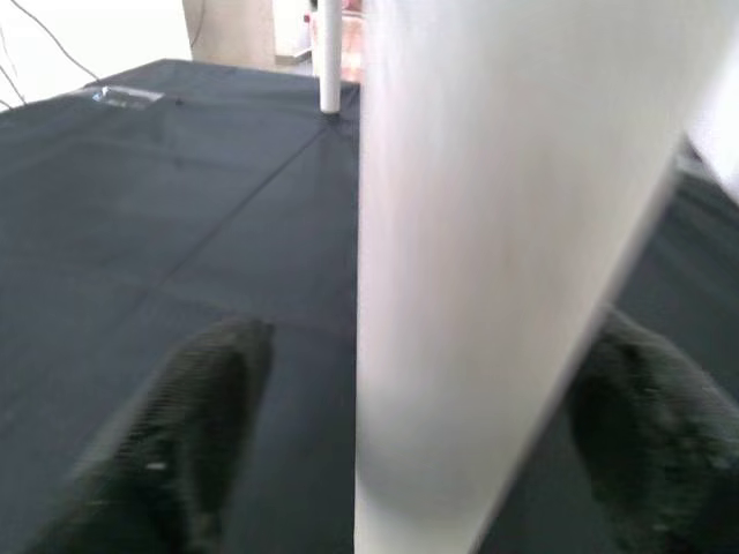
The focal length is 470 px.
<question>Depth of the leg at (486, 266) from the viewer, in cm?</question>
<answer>5.9cm</answer>
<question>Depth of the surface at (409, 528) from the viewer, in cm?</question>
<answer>9.3cm</answer>
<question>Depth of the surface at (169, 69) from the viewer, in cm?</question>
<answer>80.5cm</answer>
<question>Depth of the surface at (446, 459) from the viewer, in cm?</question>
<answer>7.7cm</answer>
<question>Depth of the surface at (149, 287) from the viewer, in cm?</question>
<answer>35.0cm</answer>
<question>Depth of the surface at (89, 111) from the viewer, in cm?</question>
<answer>63.6cm</answer>
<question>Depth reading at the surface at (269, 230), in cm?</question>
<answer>42.2cm</answer>
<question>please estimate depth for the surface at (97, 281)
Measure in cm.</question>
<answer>35.3cm</answer>
